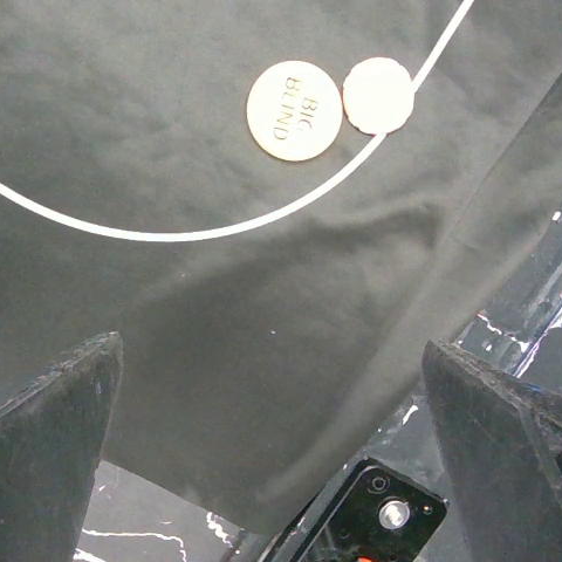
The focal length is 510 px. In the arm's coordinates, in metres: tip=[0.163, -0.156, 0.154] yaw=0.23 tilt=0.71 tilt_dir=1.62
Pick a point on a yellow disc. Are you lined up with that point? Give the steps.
Yellow disc: pixel (295, 98)
Spot straight below the gripper: (236, 273)
Gap right in the image ≈ 0.032 m
Gap up in the image ≈ 0.092 m
Image right, in the arm's axes = (cos(yaw), sin(yaw)) = (cos(0.23), sin(0.23)) = (0.974, 0.228)
Image up, in the arm's axes = (-sin(yaw), cos(yaw)) = (-0.228, 0.974)
Move = gap right × image right + gap up × image up = 0.032 × (0.974, 0.228) + 0.092 × (-0.228, 0.974) = (0.010, 0.097) m
Target = tip + move = (0.163, -0.156) + (0.010, 0.097) = (0.173, -0.059) m
Distance to move = √(0.010² + 0.097²) = 0.098 m
Lined up (within 0.02 m)? 0.098 ≥ 0.02, so no
